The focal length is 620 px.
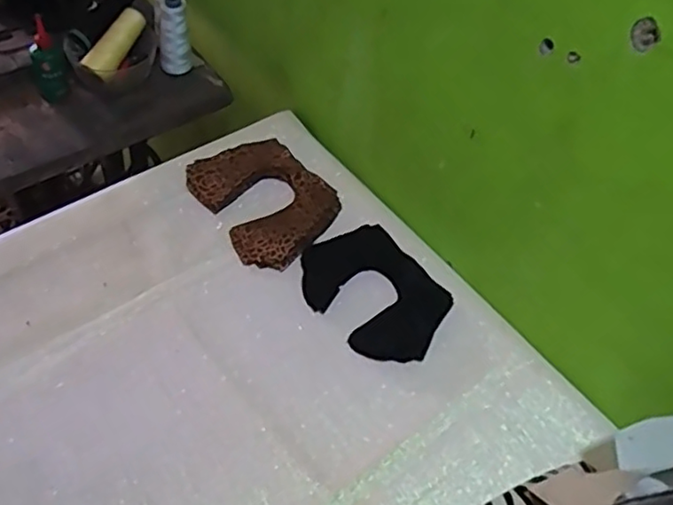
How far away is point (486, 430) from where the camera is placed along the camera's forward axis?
624mm

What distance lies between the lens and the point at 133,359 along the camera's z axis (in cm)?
60.9

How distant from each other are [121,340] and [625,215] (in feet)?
1.565

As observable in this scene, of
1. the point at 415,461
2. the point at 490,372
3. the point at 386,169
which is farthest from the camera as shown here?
the point at 386,169

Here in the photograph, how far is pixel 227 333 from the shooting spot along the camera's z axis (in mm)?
645

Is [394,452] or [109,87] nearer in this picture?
[394,452]

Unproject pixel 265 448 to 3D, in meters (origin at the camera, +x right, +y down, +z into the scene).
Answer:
(-0.067, 0.178, 0.583)

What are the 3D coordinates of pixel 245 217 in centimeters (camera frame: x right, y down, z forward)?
(-10.8, -4.1, 72.0)

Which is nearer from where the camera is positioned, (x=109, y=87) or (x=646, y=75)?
(x=646, y=75)

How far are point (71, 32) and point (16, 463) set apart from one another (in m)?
0.546

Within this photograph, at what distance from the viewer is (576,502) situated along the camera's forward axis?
0.541 metres

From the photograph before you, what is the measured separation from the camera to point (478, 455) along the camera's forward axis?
23.97 inches

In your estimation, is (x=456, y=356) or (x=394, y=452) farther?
(x=456, y=356)

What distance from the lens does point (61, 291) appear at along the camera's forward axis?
24.91 inches

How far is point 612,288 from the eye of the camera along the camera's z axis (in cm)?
59.3

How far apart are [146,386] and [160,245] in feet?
0.544

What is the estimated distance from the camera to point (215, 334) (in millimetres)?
643

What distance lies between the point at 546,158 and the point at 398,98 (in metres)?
0.170

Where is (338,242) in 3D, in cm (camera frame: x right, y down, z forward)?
(-0.1, -1.2, 72.0)

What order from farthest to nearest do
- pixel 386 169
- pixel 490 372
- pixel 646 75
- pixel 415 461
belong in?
pixel 386 169 > pixel 490 372 > pixel 415 461 > pixel 646 75

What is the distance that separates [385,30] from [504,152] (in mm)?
172

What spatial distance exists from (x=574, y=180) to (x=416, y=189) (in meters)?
0.190

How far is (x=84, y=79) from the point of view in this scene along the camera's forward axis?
798 millimetres
